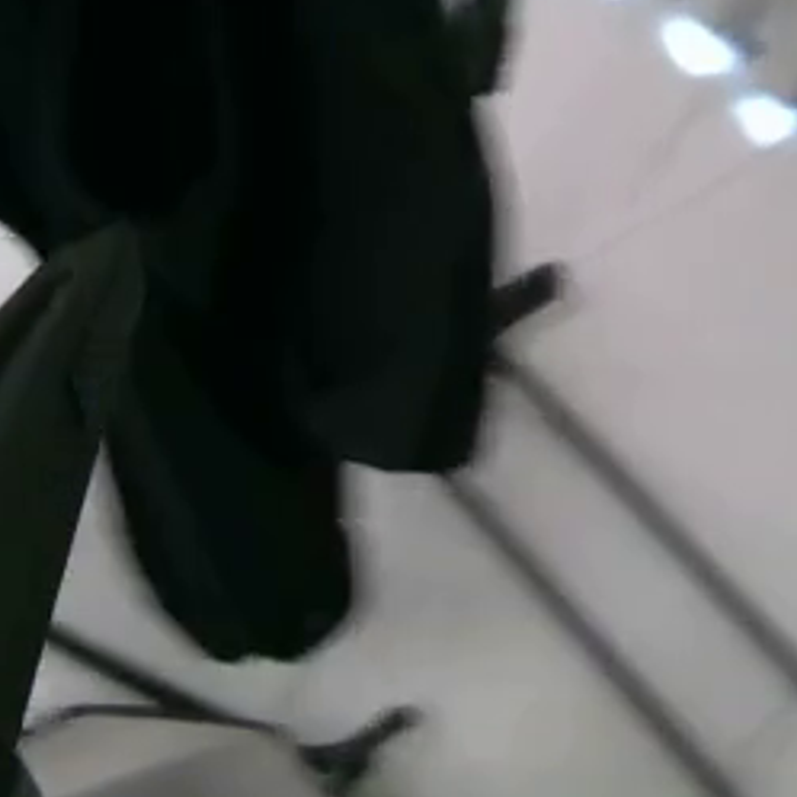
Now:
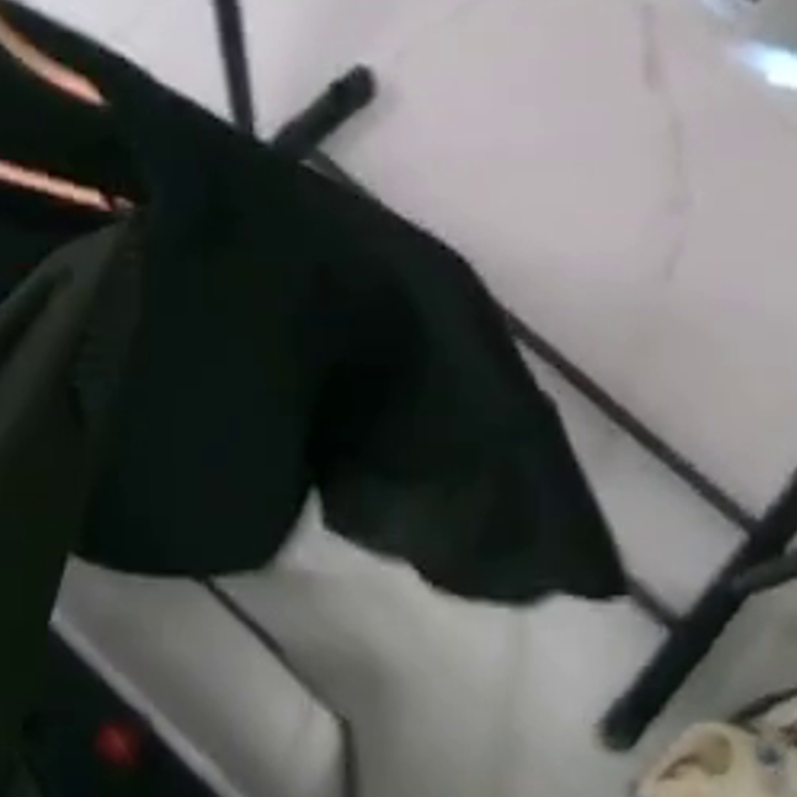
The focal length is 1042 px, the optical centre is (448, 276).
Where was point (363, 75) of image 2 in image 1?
[554, 272]
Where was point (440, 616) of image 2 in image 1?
out of view
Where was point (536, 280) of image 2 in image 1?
[719, 515]
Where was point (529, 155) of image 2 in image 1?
[720, 378]
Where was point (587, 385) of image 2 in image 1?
[772, 645]
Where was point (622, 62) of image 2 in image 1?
out of view
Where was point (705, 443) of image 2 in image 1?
out of view
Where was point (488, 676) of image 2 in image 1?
out of view
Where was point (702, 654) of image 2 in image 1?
out of view
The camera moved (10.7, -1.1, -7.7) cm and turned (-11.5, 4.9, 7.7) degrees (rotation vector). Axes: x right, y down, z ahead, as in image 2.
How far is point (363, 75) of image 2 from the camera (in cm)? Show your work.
Same point in image 1: (554, 272)
Lens distortion: small
Corrected for the turn = (554, 272) rotated by (11.5, -4.9, -7.7) degrees = (450, 52)
Parallax in x = 450 - 363 = 87 px
Pixels from centre = 450 - 448 = 2 px
Depth = (focal length · move right - pixels from centre · move ahead) / parallax = (1042 · 10.7 - 2 · (-7.7)) / 87 = (11149.4 - (-15.4)) / 87 = 11164.8 / 87 = 128.3 cm
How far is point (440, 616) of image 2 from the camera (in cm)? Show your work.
Same point in image 1: out of view, so can't triangulate
Depth by eye ≈ 107.8 cm
